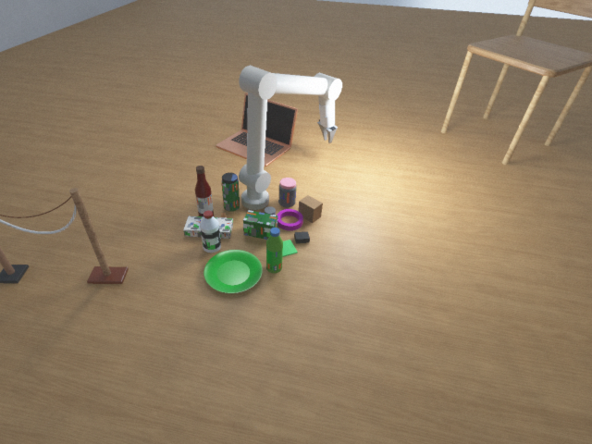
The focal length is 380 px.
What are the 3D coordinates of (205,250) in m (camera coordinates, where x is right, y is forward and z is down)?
(-0.327, 1.339, 0.101)

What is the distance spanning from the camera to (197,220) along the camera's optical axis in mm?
1418

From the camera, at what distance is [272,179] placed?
1.71 meters

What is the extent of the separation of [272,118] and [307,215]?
2.232ft

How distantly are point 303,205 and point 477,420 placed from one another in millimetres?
870

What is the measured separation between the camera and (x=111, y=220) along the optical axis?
4.724 ft

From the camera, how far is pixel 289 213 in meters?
1.51

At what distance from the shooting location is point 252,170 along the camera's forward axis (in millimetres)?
1445

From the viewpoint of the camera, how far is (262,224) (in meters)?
1.36

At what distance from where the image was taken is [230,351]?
1.05 metres

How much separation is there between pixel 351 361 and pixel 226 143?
127.8 cm

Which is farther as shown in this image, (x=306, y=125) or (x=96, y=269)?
(x=306, y=125)

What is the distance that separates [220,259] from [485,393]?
873 millimetres

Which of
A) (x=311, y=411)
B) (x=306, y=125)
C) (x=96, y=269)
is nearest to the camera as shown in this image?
(x=311, y=411)

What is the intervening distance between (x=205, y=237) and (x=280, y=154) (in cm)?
73.5

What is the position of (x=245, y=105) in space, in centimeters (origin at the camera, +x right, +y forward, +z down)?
(-27.0, 197.4, -61.4)

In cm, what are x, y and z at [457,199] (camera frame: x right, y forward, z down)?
(69.8, 167.3, -9.9)

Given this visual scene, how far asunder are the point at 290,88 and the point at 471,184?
966 mm

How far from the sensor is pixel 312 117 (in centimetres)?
223.4

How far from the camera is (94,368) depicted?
3.237 ft

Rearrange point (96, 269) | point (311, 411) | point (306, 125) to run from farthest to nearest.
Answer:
point (306, 125) > point (96, 269) > point (311, 411)
